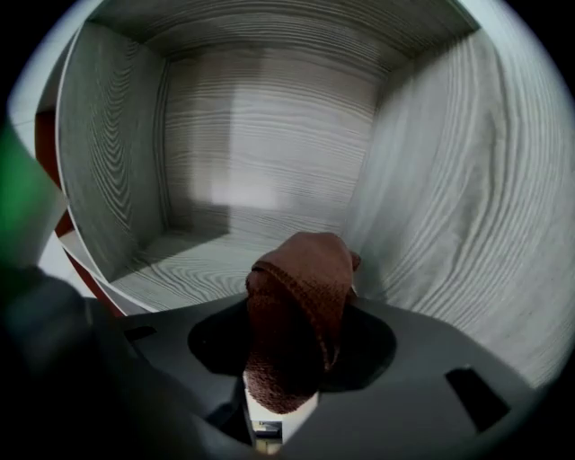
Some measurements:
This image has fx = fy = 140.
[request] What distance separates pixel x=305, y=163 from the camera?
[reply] 15.1 centimeters
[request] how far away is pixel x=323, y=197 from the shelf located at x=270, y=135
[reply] 9.9 centimeters
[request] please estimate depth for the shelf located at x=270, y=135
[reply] 13.5 centimeters
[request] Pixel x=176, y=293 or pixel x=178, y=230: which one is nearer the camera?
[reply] pixel x=176, y=293
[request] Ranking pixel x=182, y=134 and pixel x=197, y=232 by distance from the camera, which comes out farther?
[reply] pixel x=197, y=232
